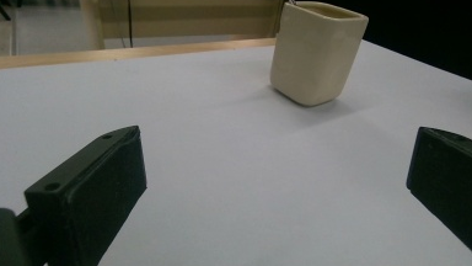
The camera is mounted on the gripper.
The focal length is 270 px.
* **object width the cream cup (metres):** 0.098
* **the cream cup distance from viewpoint (metres):** 0.292
* **range to the white worktop (metres):** 0.233
* **distance between the cream cup at (316, 52) and the white worktop at (234, 169) (metres):** 0.160
